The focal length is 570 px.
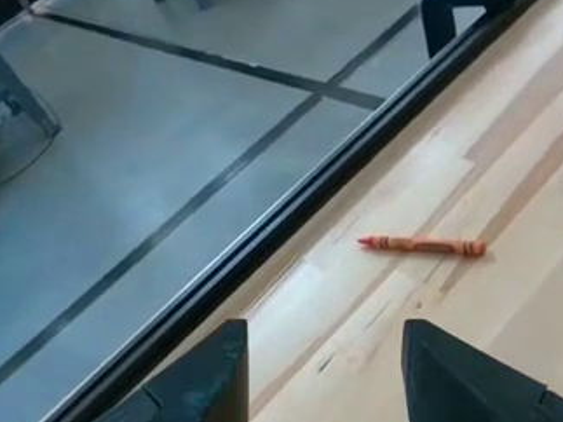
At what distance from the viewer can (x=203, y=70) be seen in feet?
9.47

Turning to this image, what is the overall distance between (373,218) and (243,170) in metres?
1.73

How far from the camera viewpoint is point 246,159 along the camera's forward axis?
219.4 centimetres

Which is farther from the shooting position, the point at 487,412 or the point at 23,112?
the point at 23,112

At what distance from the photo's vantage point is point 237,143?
2.30 meters

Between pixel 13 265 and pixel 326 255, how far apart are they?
2.15 meters

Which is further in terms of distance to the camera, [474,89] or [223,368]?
[474,89]

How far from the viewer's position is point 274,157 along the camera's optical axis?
213.9 centimetres

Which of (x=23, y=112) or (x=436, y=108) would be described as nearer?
(x=436, y=108)

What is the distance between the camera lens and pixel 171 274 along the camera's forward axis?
6.174 feet

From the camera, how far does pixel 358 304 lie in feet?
1.28

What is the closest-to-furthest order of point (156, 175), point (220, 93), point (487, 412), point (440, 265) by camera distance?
point (487, 412)
point (440, 265)
point (156, 175)
point (220, 93)

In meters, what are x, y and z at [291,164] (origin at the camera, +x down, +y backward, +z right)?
(-0.165, -2.070, 0.038)

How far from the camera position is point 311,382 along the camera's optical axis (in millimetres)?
360

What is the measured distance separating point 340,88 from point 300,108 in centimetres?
18.2

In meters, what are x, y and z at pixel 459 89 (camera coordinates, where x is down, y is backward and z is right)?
(-0.110, -0.525, 0.163)

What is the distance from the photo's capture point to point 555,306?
0.34m

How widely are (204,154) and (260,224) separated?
6.276ft

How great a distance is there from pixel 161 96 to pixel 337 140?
115.2 cm

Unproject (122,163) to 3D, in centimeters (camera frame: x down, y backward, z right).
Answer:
(-21.0, -252.7, -70.4)

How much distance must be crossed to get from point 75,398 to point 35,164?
2680 mm

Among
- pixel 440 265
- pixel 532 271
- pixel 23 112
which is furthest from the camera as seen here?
pixel 23 112

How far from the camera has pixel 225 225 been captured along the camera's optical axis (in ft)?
6.45
